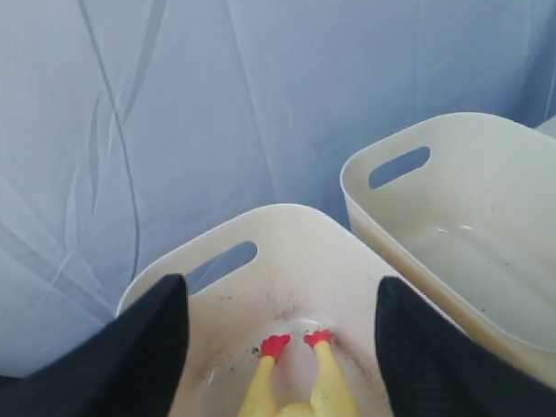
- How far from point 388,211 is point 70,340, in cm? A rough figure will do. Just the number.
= 44
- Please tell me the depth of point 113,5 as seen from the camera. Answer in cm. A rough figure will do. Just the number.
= 40
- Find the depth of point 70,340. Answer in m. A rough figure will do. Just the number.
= 0.60
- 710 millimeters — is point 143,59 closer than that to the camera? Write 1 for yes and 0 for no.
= 1
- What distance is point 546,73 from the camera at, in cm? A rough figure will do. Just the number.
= 76
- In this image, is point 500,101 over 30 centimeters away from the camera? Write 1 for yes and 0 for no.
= 1
